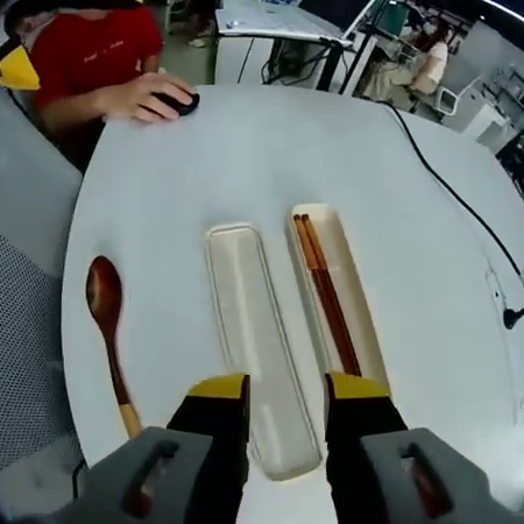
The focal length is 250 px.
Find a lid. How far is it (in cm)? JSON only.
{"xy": [255, 342], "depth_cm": 20.2}
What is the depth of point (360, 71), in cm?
149.4
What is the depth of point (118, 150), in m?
0.259
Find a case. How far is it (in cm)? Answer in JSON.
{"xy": [345, 298], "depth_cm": 22.7}
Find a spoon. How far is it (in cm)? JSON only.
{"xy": [110, 331], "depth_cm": 17.1}
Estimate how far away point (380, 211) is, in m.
0.300
